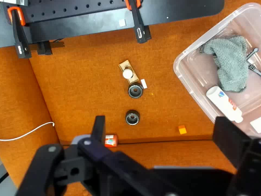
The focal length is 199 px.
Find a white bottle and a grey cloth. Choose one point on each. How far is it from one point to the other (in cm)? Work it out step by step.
White bottle: pixel (222, 103), depth ≈ 71.7 cm
Grey cloth: pixel (230, 62), depth ≈ 65.5 cm
Gap across the image ≈ 13.6 cm
Depth gap = 71.7 - 65.5 = 6.2 cm
Straight-line distance = √(gap across the image² + depth gap²) = √(13.6² + 6.2²) = 14.9 cm
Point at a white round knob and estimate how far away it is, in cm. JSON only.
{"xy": [128, 73], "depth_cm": 74.3}
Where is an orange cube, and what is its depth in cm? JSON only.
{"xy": [182, 130], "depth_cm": 83.0}
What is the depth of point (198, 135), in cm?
84.3
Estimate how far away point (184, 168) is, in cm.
9.7
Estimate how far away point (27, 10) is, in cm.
44.1
